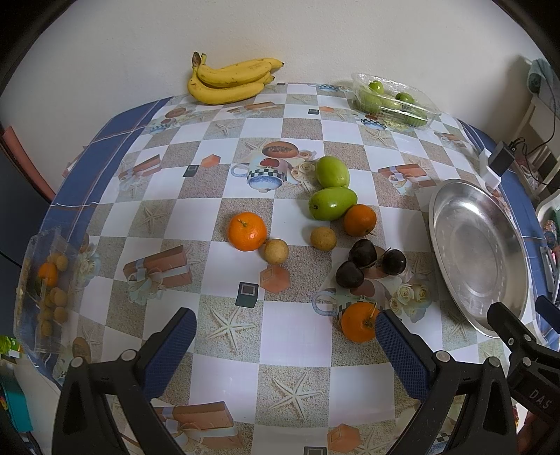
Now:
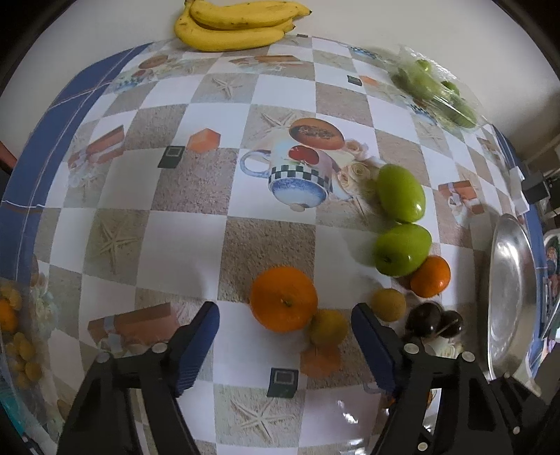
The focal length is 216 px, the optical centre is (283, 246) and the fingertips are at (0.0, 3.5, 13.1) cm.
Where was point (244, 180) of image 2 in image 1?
[233, 179]
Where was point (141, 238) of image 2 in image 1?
[170, 213]
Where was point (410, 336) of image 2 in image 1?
[346, 263]
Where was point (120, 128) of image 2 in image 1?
[157, 156]
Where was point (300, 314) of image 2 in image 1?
[253, 234]
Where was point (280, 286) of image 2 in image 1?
[242, 217]
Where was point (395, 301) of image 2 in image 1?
[323, 231]
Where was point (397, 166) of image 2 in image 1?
[329, 157]
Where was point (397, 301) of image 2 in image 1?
[324, 231]
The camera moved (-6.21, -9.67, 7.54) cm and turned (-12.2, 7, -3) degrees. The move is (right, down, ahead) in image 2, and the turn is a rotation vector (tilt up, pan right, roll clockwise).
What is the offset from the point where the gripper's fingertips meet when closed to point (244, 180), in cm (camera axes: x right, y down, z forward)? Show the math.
Same point in image 1: (233, 179)
Lens distortion: small
Corrected for the turn = (233, 179) rotated by (12.2, -7, 3) degrees = (203, 116)
Shift in y = 116 - 180 = -64 px
Pixels from centre = 116 - 246 = -130 px
Depth = (focal length * move down - pixels from centre * move ahead) / shift = (216 * (-9.67) - (-130) * 7.54) / (-64) = (-2088.72 - (-980.2)) / (-64) = -1108.52 / (-64) = 17.3 cm
Right of the camera: about -3.3 cm
Down from the camera: about -5.5 cm
Offset = (right, down, depth) - fingertips = (-3.3, -5.5, 17.3) - (0.0, 3.5, 13.1) = (-3.3, -9.0, 4.2) cm
Between the fingers? no
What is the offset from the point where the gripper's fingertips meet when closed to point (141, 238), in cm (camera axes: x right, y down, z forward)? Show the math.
Same point in image 1: (170, 213)
Lens distortion: too large to triangulate
Depth by eye: about 14.3 cm
Right of the camera: about -11.2 cm
Down from the camera: about -0.7 cm
Offset = (right, down, depth) - fingertips = (-11.2, -0.7, 14.3) - (0.0, 3.5, 13.1) = (-11.2, -4.2, 1.2) cm
Between the fingers? no
